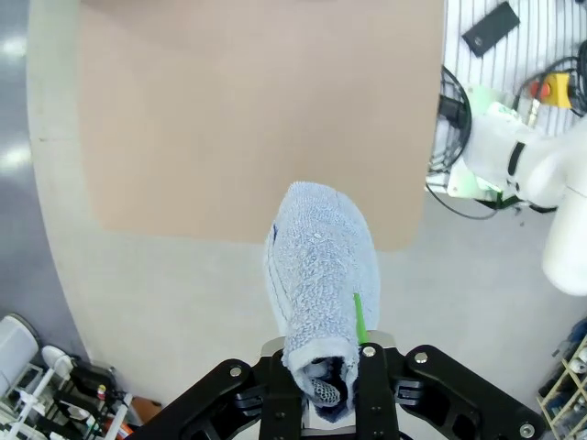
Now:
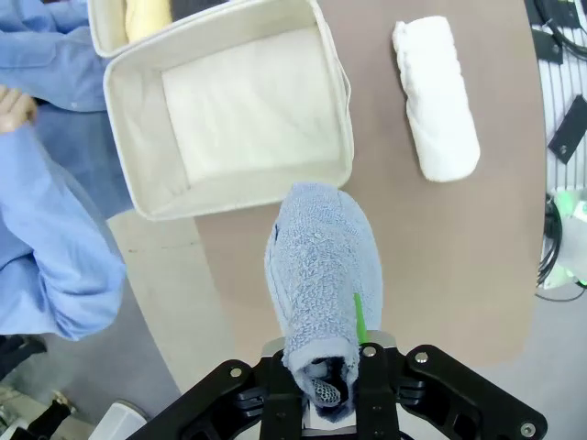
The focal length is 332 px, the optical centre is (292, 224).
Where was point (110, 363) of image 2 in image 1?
[5, 268]
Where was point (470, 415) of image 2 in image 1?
on the gripper
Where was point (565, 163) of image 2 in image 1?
[480, 57]
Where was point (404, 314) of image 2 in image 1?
[265, 145]
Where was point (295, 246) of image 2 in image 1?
moved
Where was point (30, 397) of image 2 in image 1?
out of view
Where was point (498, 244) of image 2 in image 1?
[383, 81]
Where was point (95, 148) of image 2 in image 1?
out of view
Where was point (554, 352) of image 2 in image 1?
[459, 329]
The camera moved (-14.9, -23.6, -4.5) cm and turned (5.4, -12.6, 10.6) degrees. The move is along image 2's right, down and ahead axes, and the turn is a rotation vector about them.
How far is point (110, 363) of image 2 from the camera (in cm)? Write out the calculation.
Same point in image 1: (5, 268)
Lens distortion: too large to triangulate
Depth by eye ≈ 217.3 cm
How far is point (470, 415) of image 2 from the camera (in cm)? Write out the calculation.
Same point in image 1: it moves with the camera, so can't triangulate
Depth by eye ≈ 7.6 cm
